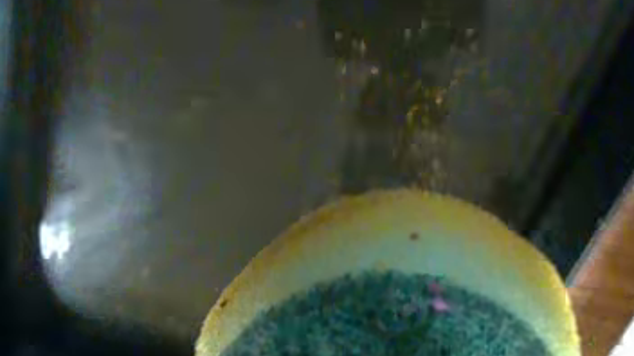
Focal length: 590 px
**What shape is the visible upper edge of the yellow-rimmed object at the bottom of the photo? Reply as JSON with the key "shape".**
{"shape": "rounded"}

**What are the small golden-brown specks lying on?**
They are on the flat floor of the dark tray-like surface.

**please estimate depth for the black tray @ column 177, row 99
(Unit: centimetres) A rough figure will do. Just the number.**
20

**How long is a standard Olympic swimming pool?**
A standard Olympic swimming pool is 50 metres long.

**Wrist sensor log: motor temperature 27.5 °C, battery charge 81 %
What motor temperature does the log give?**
The log gives a motor temperature of 27.5 °C.

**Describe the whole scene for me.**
A blurry close-up shows a dark, shiny tray-like surface with golden-brown specks scattered on it. A rounded, sponge-like object with a yellowish edge and a rough green face fills the bottom of the view. A bright reflection shows at the left, and a reddish-brown surface is visible at the lower right.

